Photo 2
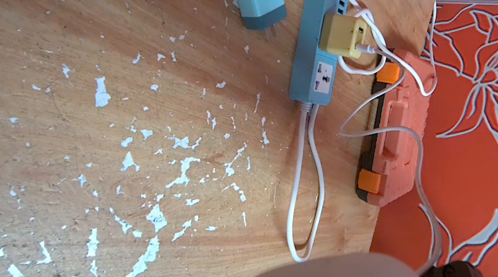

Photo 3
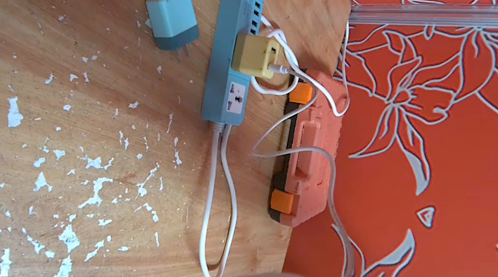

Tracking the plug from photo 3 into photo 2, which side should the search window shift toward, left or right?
right
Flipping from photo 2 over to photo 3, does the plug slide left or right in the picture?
left
